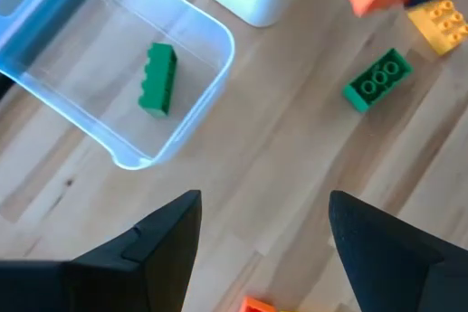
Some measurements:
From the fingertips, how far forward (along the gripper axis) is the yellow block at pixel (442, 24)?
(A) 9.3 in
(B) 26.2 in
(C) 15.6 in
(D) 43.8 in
A
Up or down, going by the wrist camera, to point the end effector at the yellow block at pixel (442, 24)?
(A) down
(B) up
B
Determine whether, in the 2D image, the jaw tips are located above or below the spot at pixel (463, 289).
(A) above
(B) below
A
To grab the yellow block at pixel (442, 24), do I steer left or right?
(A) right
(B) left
A
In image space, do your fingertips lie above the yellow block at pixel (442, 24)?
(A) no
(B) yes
A
